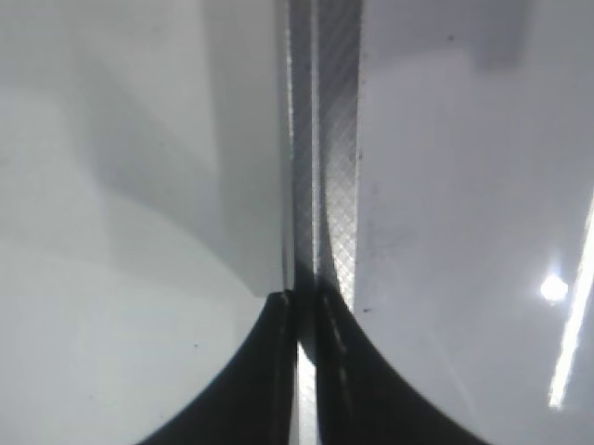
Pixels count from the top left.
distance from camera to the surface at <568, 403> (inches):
7
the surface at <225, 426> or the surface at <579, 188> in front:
surface at <225, 426>
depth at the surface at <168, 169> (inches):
4
